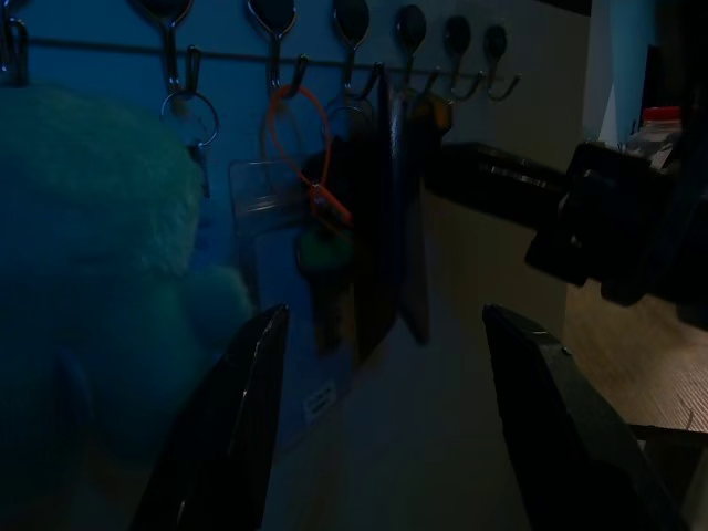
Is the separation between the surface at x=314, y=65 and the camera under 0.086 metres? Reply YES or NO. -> NO
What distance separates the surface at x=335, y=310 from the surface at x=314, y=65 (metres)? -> About 0.105 metres
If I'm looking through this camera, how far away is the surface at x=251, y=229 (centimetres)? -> About 17.2 centimetres
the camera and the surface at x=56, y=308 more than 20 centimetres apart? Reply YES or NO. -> NO
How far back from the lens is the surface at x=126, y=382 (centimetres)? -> About 10.6 centimetres
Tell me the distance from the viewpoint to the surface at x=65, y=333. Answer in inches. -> About 3.9 inches
